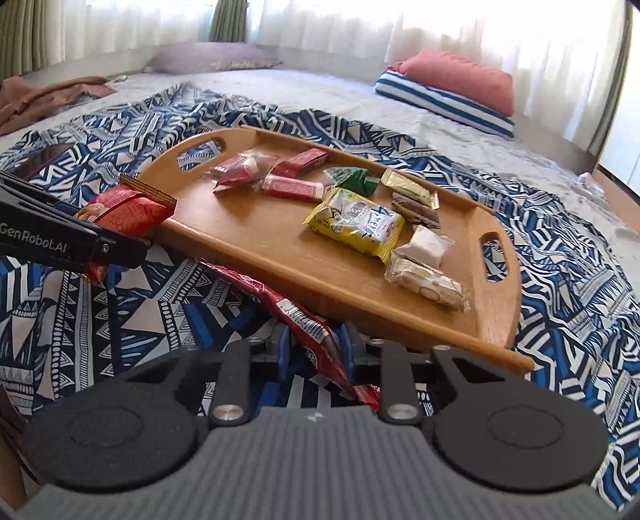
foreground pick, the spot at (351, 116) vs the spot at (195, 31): spot at (351, 116)
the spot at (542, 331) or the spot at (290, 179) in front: spot at (542, 331)
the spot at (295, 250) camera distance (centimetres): 23.6
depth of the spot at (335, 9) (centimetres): 124.9
